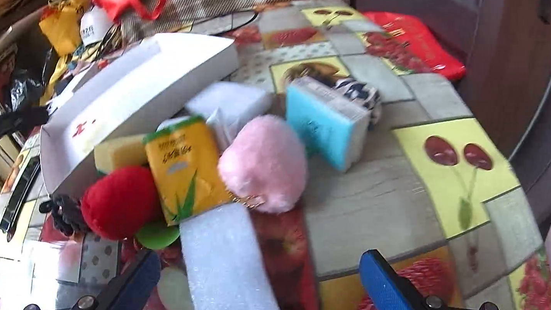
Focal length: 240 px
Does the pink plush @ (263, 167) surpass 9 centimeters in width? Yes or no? No.
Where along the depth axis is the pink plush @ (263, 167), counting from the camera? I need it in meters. 0.144
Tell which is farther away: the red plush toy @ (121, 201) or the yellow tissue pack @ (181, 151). yellow tissue pack
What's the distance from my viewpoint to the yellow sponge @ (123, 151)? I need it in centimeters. 18.0
